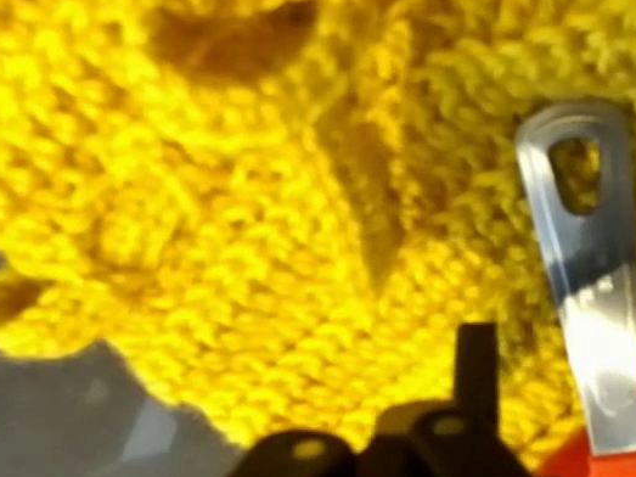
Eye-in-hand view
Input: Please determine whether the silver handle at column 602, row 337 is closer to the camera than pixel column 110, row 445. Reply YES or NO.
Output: YES
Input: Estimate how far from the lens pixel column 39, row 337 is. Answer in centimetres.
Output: It's about 19.2 cm away.
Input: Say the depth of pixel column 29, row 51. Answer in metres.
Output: The camera is 0.162 m from pixel column 29, row 51.
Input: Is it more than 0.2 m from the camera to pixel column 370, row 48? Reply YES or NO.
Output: NO
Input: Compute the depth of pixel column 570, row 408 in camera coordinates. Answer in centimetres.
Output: 17.3 cm or so.
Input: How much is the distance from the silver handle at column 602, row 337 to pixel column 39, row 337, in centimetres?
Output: About 11.2 cm apart.
